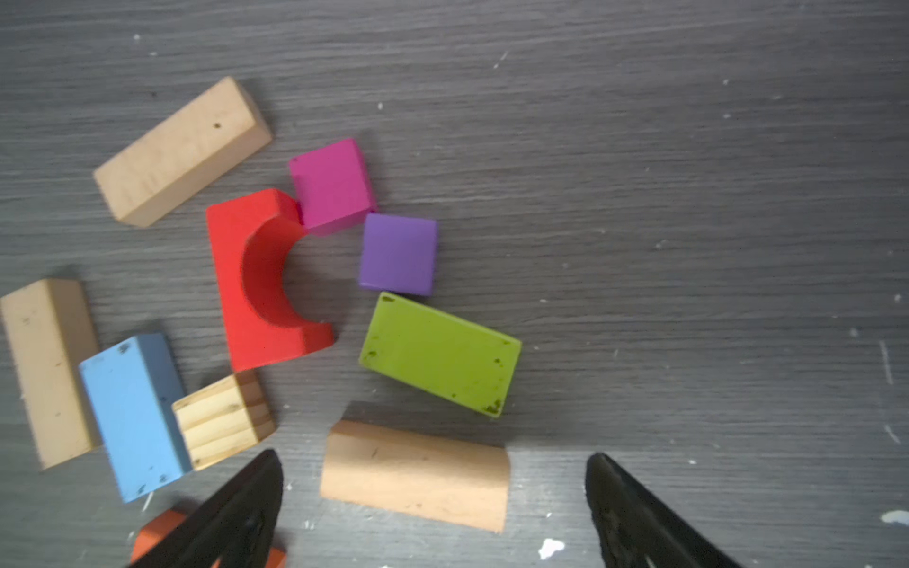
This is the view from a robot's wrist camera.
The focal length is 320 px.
If you ran np.fliplr on the photo, which side would the blue block at [133, 413] appear on, left or right? Right
Seen from behind a backlit sign showing this photo, does the purple cube at [398, 253] appear to the right or left of the blue block at [133, 413]? Left
If this photo were flipped upside down, would the red arch appear below the slanted tan plank at [181, 149]? No
If you cut the picture in two and binned the half with the grained tan cube at [224, 418], which half, left or right, did you bin? Left
Would rotating the camera to the left push the red arch further from the centre of view? No
Which way does the red arch slide in the picture if it's pulled toward the purple cube at [398, 253], right or left? Right
